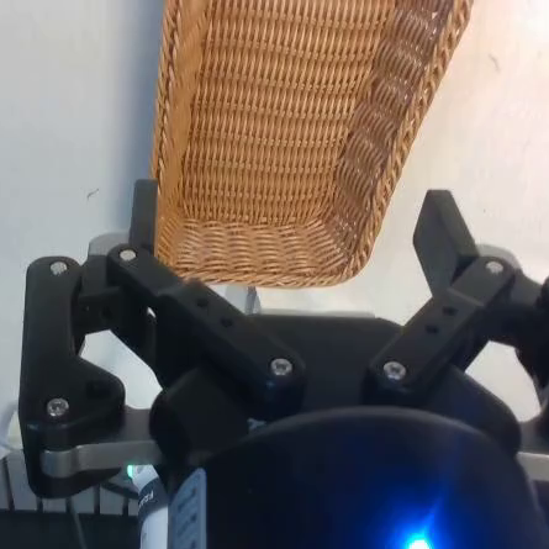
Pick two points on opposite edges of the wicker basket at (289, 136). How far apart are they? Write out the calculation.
Real size ≈ 18.7 cm
Edge pixels: (156, 144), (412, 144)
Size in the image = 412 − 156 = 256 px
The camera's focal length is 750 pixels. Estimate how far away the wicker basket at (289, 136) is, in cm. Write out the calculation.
Distance = focal length × real size / size in the image = 750 × 18.7 / 256 = 54.8 cm
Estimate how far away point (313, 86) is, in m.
0.570
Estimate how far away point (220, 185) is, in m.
0.633
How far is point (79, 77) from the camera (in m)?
0.582
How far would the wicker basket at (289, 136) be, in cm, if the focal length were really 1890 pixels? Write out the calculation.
Distance = focal length × real size / size in the image = 1890 × 18.7 / 256 = 138.1 cm
